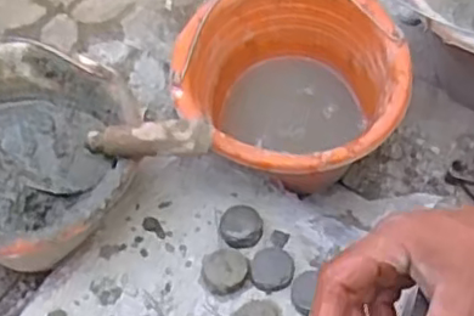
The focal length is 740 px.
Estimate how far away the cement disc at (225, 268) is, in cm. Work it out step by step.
Edges: (200, 271), (249, 271)
Physical size ~ 5.0 cm
Size in the image = 249 - 200 = 49 px
Depth = focal length * physical size / size in the image = 740 * 5.0 / 49 = 75.5 cm
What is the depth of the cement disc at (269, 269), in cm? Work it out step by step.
Edges: (271, 246), (271, 292)
Physical size ~ 4.6 cm
Size in the image = 292 - 246 = 46 px
Depth = focal length * physical size / size in the image = 740 * 4.6 / 46 = 74.0 cm
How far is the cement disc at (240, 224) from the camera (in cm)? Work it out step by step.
Edges: (218, 226), (263, 226)
Physical size ~ 4.8 cm
Size in the image = 263 - 218 = 45 px
Depth = focal length * physical size / size in the image = 740 * 4.8 / 45 = 78.9 cm
